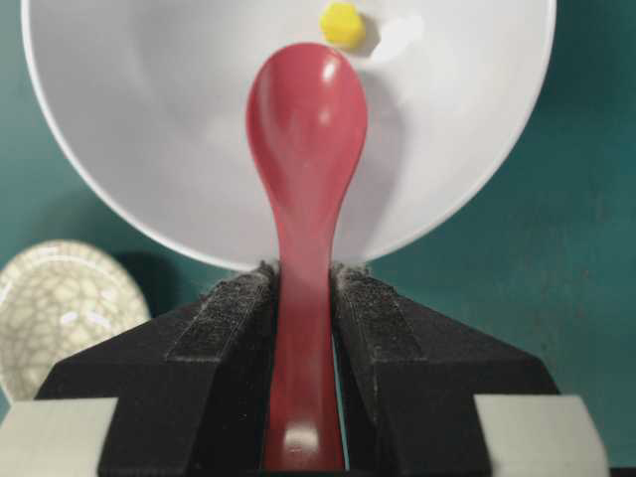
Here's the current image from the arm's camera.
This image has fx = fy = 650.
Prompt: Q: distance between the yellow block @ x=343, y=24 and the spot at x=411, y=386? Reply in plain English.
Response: The distance of the yellow block @ x=343, y=24 from the spot at x=411, y=386 is about 166 mm.

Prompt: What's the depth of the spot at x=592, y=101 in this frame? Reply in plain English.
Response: Measured from the camera, the spot at x=592, y=101 is 243 mm away.

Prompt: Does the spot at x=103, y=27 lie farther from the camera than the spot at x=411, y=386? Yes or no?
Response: yes

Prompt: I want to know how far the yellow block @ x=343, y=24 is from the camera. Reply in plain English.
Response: The z-distance from the camera to the yellow block @ x=343, y=24 is 220 mm.

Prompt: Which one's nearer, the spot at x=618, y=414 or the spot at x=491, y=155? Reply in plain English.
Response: Of the spot at x=491, y=155 and the spot at x=618, y=414, the one nearer the lens is the spot at x=491, y=155.

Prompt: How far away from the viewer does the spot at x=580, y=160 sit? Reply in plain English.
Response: Along the camera's viewing axis, the spot at x=580, y=160 is 246 mm out.

